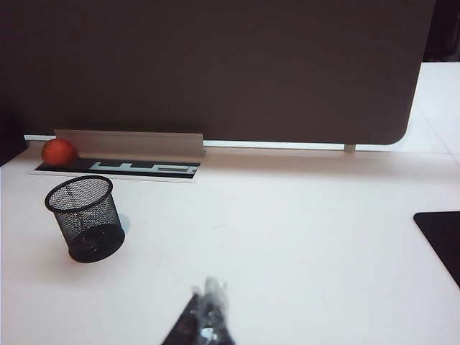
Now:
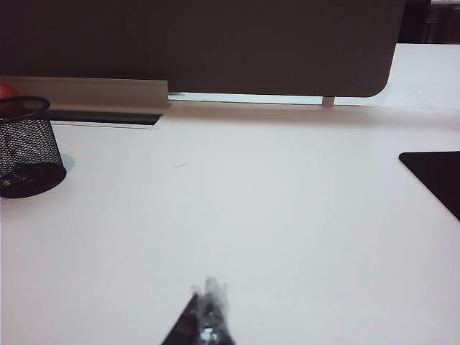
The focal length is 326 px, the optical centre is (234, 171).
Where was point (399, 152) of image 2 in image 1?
[414, 211]
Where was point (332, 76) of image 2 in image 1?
[353, 128]
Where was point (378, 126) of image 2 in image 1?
[396, 177]
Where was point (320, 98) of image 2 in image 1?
[342, 145]
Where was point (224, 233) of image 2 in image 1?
[257, 302]
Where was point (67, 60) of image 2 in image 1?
[116, 116]
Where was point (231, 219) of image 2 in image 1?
[263, 287]
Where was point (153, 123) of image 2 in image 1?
[192, 176]
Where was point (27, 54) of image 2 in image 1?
[81, 111]
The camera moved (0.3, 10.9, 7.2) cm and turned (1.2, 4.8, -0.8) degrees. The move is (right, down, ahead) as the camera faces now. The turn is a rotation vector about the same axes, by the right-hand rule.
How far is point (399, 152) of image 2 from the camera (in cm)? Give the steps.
Match in image 1: (414, 211)
Lens distortion: small
Corrected for the turn = (414, 211) rotated by (-1.2, -4.8, 0.8) degrees = (380, 218)
Shift in y = 218 - 152 = 66 px
Pixels from centre = 218 - 171 = 47 px
Depth = (focal length * move down - pixels from centre * move ahead) / shift = (326 * 10.9 - 47 * 7.2) / 66 = (3553.4 - 338.4) / 66 = 3215 / 66 = 48.7 cm
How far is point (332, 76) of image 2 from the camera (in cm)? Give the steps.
Match in image 1: (353, 128)
Lens distortion: small
Corrected for the turn = (353, 128) rotated by (-1.2, -4.8, 0.8) degrees = (323, 137)
Shift in y = 137 - 76 = 61 px
Pixels from centre = 137 - 171 = -34 px
Depth = (focal length * move down - pixels from centre * move ahead) / shift = (326 * 10.9 - (-34) * 7.2) / 61 = (3553.4 - (-244.8)) / 61 = 3798.2 / 61 = 62.3 cm
